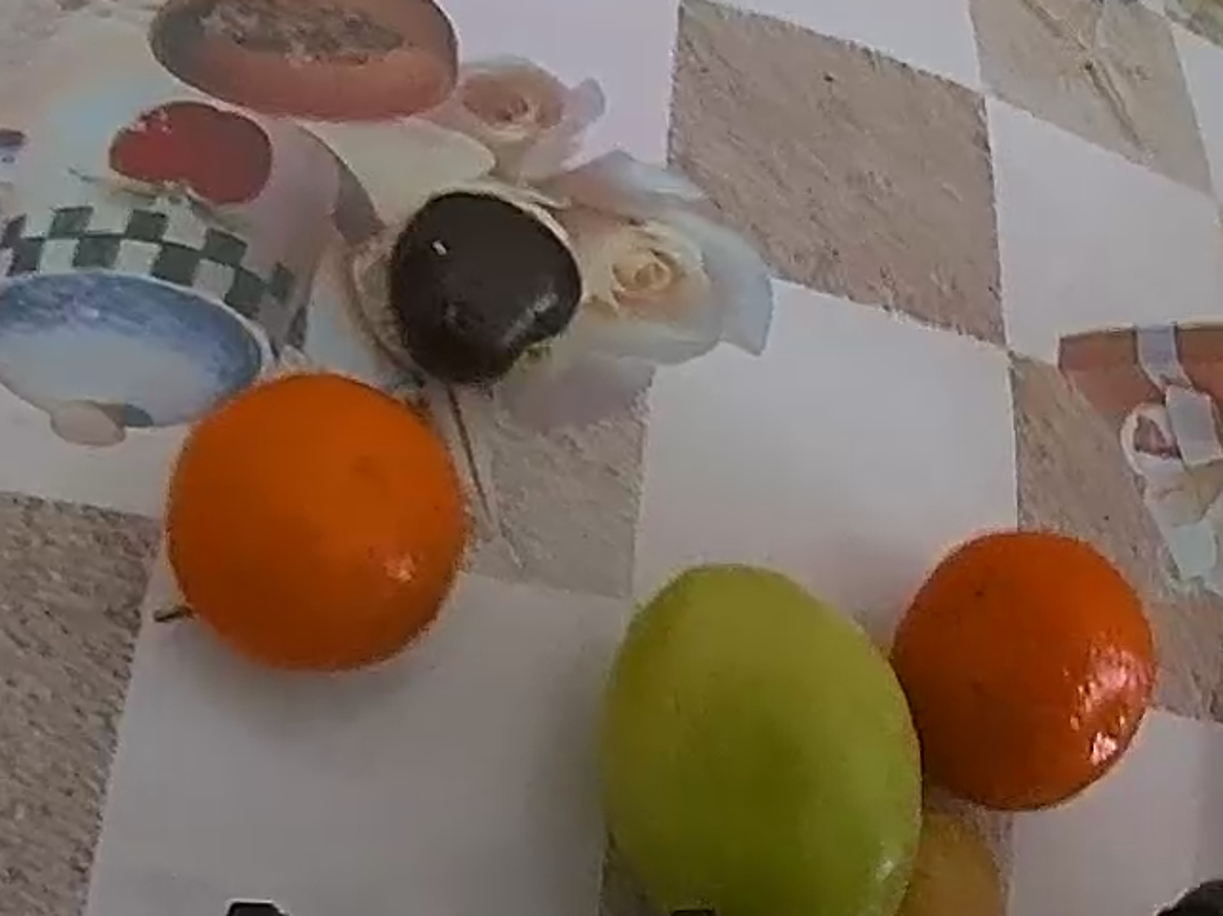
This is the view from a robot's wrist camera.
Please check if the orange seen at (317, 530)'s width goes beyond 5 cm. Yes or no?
No
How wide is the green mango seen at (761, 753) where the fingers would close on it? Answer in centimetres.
4.4 cm
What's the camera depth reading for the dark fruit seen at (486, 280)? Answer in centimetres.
15.3 cm
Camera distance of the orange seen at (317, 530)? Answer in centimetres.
13.0 cm
